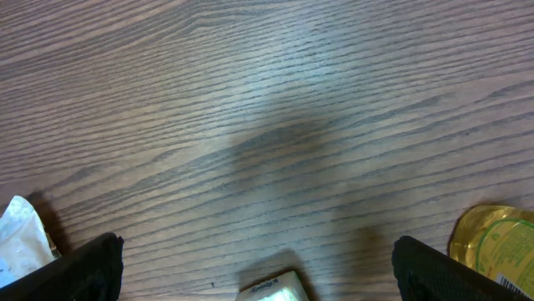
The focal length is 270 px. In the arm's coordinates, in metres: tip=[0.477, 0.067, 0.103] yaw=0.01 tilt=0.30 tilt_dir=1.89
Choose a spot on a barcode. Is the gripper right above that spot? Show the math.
Barcode: at (516, 288)
Spot straight below the gripper: (278, 176)
Offset right in the image ≈ 0.123 m
Offset up in the image ≈ -0.041 m
Image right, in the arm's axes = (cos(yaw), sin(yaw)) = (cos(0.01), sin(0.01)) = (1.000, 0.010)
Image up, in the arm's axes = (-sin(yaw), cos(yaw)) = (-0.010, 1.000)
Move = offset right × image right + offset up × image up = 0.123 × (1.000, 0.010) + (-0.041) × (-0.010, 1.000) = (0.123, -0.040) m
New position = tip + move = (0.477, 0.067) + (0.123, -0.040) = (0.600, 0.027) m
Length of the move = √(0.123² + (-0.040)²) = 0.129 m
Lined up (within 0.02 m)? 0.129 ≥ 0.02, so no
